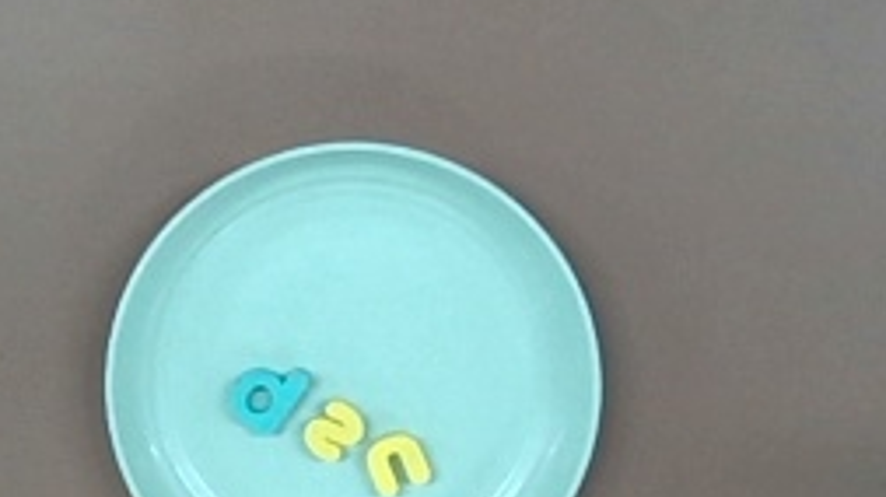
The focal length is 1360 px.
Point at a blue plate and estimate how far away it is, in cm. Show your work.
Pixel: (379, 271)
Edges: (106, 386), (600, 386)
Size in pixels = 600 - 106 = 494 px
True size ≈ 19.9 cm
Distance = focal length × true size / size in pixels = 1360 × 19.9 / 494 = 54.8 cm
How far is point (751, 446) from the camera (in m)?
0.569
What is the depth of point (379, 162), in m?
0.539
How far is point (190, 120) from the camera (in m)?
0.556
